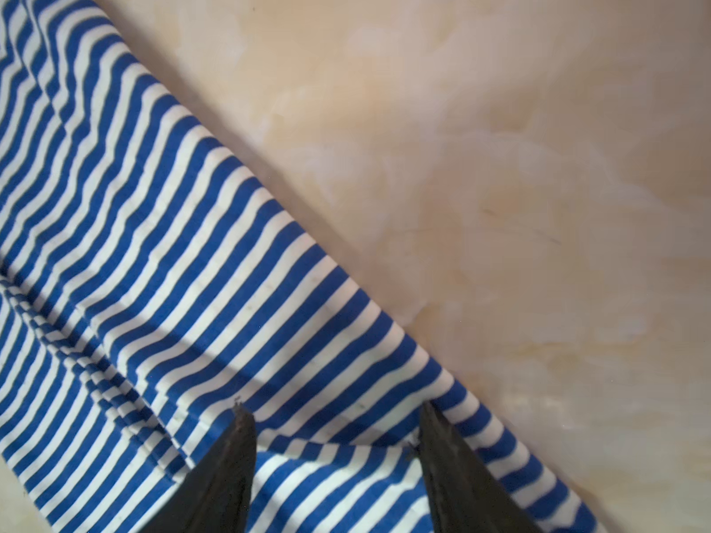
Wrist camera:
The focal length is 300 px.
depth of pixel 366,34 approx. 8.4 cm
does the camera sit more than 30 cm from pixel 22,241
(Y/N) N
Guess how far pixel 236,61 is from the lens. approx. 9.3 cm
In terms of depth, which comes first from the camera: pixel 655,278 or pixel 155,206? pixel 655,278
Estimate depth: pixel 566,186. approx. 8.1 cm
4.8 cm: is pixel 352,360 farther than that from the camera? (Y/N) Y
